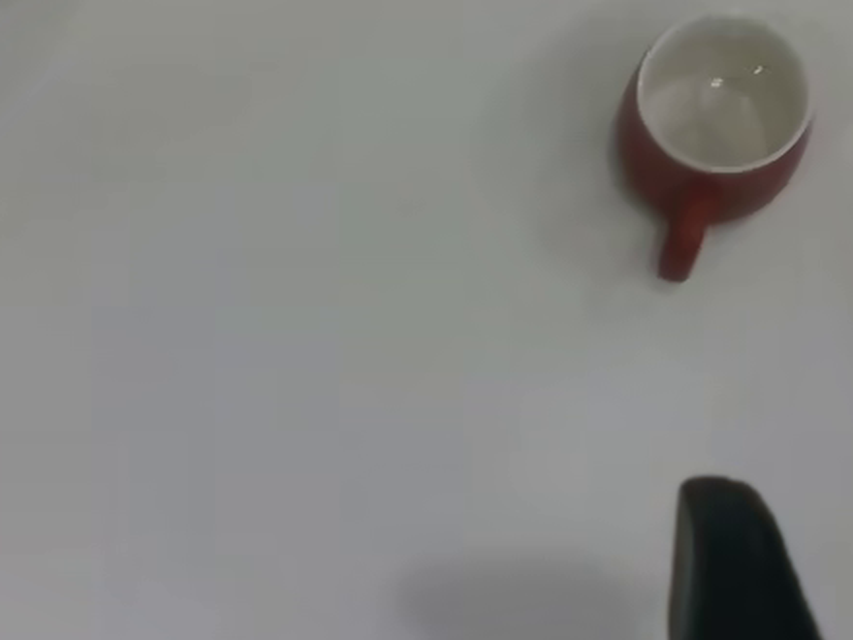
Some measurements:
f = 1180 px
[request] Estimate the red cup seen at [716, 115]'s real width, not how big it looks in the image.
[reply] It's about 9.9 centimetres across.
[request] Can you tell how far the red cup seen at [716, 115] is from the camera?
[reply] 60.6 centimetres or so.
